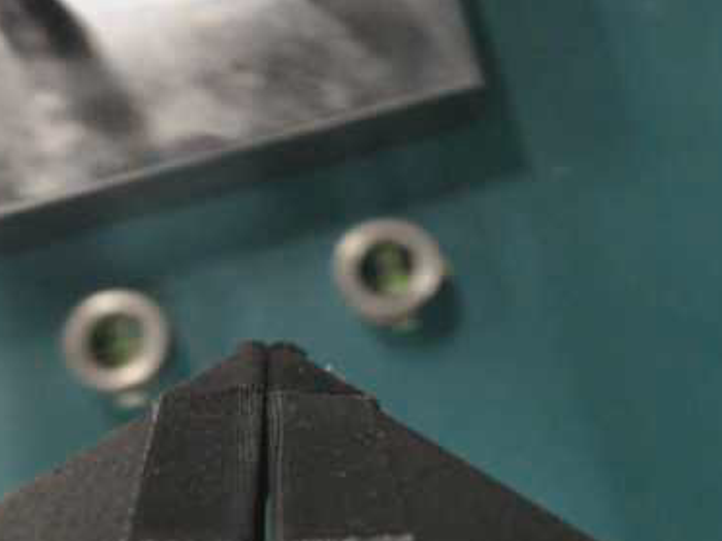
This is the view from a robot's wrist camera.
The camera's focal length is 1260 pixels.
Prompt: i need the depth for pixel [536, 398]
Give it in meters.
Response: approximately 0.311 meters

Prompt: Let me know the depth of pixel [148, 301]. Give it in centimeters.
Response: approximately 32.4 centimeters

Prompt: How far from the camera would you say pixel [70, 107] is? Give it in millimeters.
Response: approximately 314 millimeters

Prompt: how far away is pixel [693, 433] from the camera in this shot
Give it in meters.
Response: approximately 0.306 meters

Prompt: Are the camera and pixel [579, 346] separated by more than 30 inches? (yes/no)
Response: no

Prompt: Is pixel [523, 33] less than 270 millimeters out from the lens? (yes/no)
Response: no

